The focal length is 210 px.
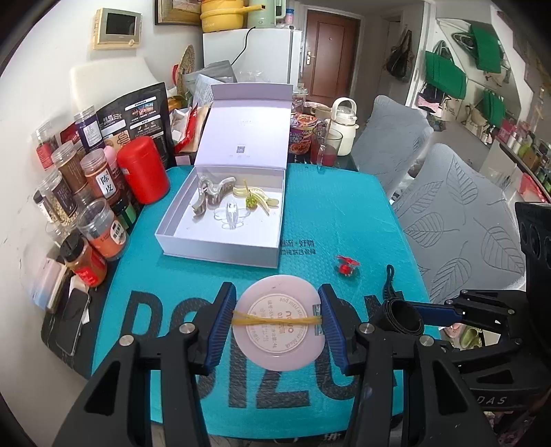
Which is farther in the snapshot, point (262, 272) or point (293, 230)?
point (293, 230)

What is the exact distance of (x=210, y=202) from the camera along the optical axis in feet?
1.52

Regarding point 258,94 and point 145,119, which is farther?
point 258,94

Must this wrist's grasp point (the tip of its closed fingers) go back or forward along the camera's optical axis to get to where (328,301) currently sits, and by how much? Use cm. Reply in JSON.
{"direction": "back", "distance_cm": 3.1}

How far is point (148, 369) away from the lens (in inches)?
2.50

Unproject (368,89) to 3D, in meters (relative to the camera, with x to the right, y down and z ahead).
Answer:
(1.477, -2.238, 2.511)

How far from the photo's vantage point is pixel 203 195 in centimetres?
43.4

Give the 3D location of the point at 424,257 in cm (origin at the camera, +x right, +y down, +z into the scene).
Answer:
(39.2, 6.5, 45.0)

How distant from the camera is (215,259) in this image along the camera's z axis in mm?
364

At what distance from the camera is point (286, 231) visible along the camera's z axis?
1.397 ft

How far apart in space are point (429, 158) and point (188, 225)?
652 millimetres

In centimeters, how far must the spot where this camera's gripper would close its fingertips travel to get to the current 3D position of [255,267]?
24.2

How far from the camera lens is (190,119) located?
1.684 feet

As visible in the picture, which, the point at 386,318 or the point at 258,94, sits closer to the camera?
the point at 386,318

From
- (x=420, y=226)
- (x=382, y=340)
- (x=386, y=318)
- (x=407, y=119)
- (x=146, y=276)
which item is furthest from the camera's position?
(x=407, y=119)

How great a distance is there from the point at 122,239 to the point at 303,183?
0.45m

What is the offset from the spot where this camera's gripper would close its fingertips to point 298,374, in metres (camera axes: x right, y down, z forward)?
(0.035, 0.169, 0.120)

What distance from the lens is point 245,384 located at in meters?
0.24

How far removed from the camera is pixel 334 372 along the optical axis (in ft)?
0.83

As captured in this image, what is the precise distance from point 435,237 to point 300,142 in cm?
47.7

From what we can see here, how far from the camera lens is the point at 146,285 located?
0.33 m

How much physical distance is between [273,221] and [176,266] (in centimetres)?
21.6

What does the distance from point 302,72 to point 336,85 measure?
0.69 m

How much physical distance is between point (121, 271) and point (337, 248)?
44.0 centimetres

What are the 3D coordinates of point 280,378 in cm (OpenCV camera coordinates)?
(0.9, 20.6, 24.7)

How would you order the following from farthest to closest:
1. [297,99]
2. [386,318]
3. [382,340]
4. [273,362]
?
[297,99], [386,318], [273,362], [382,340]

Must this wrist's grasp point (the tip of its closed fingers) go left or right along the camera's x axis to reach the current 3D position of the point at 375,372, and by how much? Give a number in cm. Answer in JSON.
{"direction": "right", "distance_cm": 3.4}
